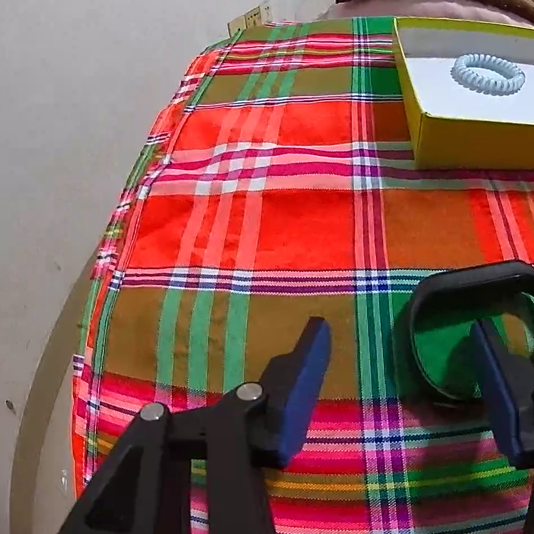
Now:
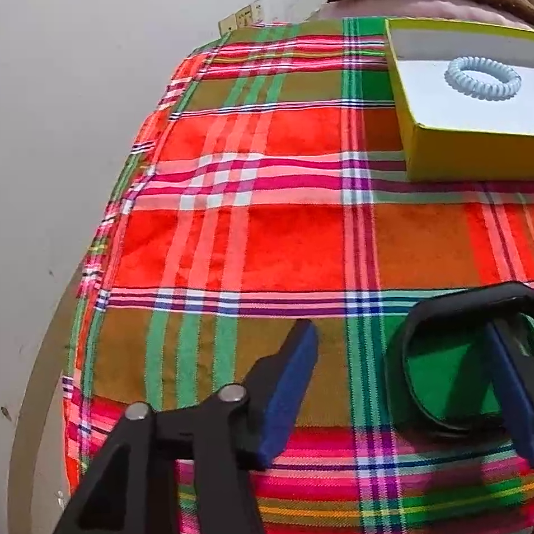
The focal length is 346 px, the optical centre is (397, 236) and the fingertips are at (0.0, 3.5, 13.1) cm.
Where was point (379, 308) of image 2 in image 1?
[387, 285]
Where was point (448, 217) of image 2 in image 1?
[453, 202]
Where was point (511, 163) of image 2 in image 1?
[515, 152]
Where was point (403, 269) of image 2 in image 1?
[410, 249]
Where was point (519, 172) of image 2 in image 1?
[523, 162]
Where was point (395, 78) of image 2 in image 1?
[403, 74]
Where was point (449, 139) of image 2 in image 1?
[456, 128]
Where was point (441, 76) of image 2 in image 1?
[447, 72]
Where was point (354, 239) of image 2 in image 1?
[363, 221]
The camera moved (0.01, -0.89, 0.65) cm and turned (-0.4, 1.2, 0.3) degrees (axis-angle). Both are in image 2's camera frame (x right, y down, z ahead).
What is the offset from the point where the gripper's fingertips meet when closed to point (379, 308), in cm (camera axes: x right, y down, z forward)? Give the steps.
In image 1: (387, 285)
Lens distortion: small
Corrected for the turn = (387, 285) rotated by (0.4, -1.2, -0.3) degrees = (380, 283)
Shift in y = 283 - 308 = -25 px
Pixels from centre = 283 - 236 = 47 px
Depth = (focal length * move down - pixels from centre * move ahead) / shift = (346 * (-0.89) - 47 * 0.65) / (-25) = (-307.94 - 30.55) / (-25) = -338.49 / (-25) = 13.5 cm
Right of the camera = (x - centre x) * depth / focal length = (379 - 397) * 13.5 / 346 = -0.7 cm
Down from the camera = (y - centre y) * depth / focal length = (308 - 236) * 13.5 / 346 = 2.8 cm
Offset = (right, down, depth) - fingertips = (-0.7, 2.8, 13.5) - (0.0, 3.5, 13.1) = (-0.7, -0.7, 0.4) cm
Between the fingers? maybe
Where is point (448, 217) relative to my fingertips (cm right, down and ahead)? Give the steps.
In image 1: (453, 202)
Lens distortion: small
Corrected for the turn = (453, 202) rotated by (0.4, -1.2, -0.3) degrees = (445, 199)
Shift in y = 199 - 217 = -18 px
Pixels from centre = 199 - 236 = -37 px
Depth = (focal length * move down - pixels from centre * move ahead) / shift = (346 * (-0.89) - (-37) * 0.65) / (-18) = (-307.94 - (-24.05)) / (-18) = -283.89 / (-18) = 15.8 cm
Right of the camera = (x - centre x) * depth / focal length = (448 - 397) * 15.8 / 346 = 2.3 cm
Down from the camera = (y - centre y) * depth / focal length = (217 - 236) * 15.8 / 346 = -0.9 cm
Offset = (right, down, depth) - fingertips = (2.3, -0.9, 15.8) - (0.0, 3.5, 13.1) = (2.3, -4.4, 2.7) cm
Between the fingers? no
